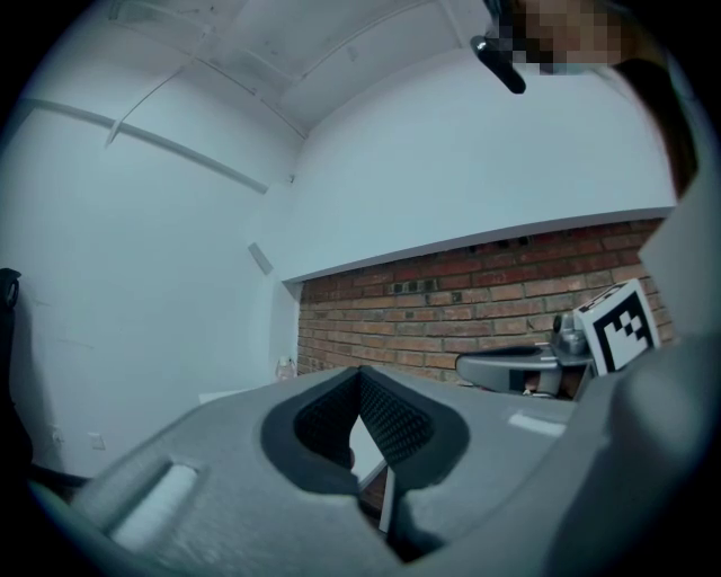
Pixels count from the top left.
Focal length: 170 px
How far apart are the spot at pixel (233,285) and the spot at pixel (398,189) in real space, point to point? No need to be exact. Reply in plain English.

Between the spot at pixel (233,285) and the spot at pixel (398,189), the distance is 107 cm.

How far apart are the spot at pixel (363,197) and the spot at pixel (257,175) in real space, point to point? No need to be exact. Reply in plain English.

Between the spot at pixel (363,197) and the spot at pixel (257,175), the distance is 96 cm.

How far apart are the spot at pixel (393,192) and the spot at pixel (466,274) in real space, point to point? No need to be exact. Reply in plain English.

Between the spot at pixel (393,192) and the spot at pixel (466,274), the distance is 45 cm.

Which object has the greater depth, the spot at pixel (233,285) or the spot at pixel (504,200)? Reply in plain English.

In this photo, of the spot at pixel (233,285) and the spot at pixel (504,200), the more distant one is the spot at pixel (233,285).

Say the depth of the spot at pixel (466,274). No need to be exact. Reply in plain English.

The spot at pixel (466,274) has a depth from the camera of 58 cm.

How far is the spot at pixel (398,189) from where the picture was taken? No need to be exact. Reply in plain English.

The spot at pixel (398,189) lies at roughly 65 cm from the camera.

Is the camera more than 37 cm away from the spot at pixel (393,192)? True or false?

True

Could you estimate how far the spot at pixel (363,197) is from the camera? No need to be exact. Reply in plain English.

In this image, the depth of the spot at pixel (363,197) is roughly 76 cm.

